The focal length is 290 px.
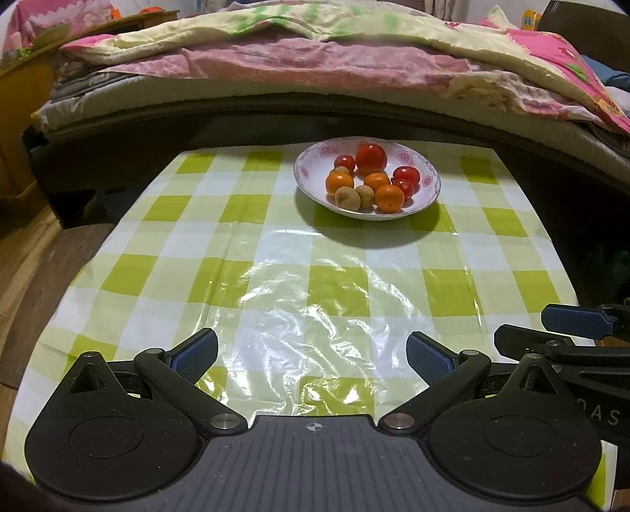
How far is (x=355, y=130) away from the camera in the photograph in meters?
0.419

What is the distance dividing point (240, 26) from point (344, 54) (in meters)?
0.192

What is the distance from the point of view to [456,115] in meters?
0.372

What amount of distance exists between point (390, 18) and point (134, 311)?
60.0cm

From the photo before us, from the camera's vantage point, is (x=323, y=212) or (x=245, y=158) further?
(x=245, y=158)

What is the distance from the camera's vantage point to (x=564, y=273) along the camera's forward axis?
0.266 m

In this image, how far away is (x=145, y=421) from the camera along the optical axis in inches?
2.11

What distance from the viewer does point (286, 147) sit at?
1.442ft

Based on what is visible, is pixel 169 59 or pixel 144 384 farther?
pixel 169 59

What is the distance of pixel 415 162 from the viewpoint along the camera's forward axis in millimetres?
370

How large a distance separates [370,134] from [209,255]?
30.3 centimetres

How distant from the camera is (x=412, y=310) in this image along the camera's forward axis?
0.251 metres

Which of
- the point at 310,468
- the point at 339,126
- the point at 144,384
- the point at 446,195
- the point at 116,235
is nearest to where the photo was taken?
the point at 310,468

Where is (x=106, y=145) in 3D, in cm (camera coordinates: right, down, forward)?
(-43.9, -25.5, 46.7)

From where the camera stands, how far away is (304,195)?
14.22 inches

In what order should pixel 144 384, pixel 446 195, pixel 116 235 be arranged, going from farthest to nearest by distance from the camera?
pixel 446 195
pixel 116 235
pixel 144 384

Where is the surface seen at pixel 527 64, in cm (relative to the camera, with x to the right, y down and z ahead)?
(35.9, -34.1, 30.9)

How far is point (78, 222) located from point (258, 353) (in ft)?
2.932

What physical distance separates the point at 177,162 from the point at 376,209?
0.329 m

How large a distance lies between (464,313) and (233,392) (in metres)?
0.211

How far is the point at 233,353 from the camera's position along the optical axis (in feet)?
0.733

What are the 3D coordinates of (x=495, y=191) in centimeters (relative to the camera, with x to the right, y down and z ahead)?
(26.8, -11.2, 37.0)

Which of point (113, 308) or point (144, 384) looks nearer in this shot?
point (144, 384)
